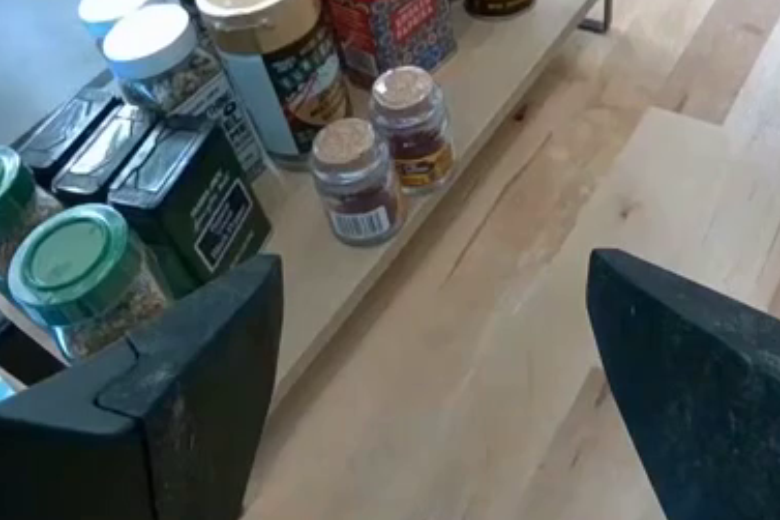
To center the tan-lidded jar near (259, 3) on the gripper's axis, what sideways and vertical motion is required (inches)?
left 2.4 and up 0.8
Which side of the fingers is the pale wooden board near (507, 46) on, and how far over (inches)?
right 3.1
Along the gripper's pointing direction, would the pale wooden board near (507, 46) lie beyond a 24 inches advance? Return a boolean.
false
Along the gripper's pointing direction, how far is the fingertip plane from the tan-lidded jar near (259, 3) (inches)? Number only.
8.8
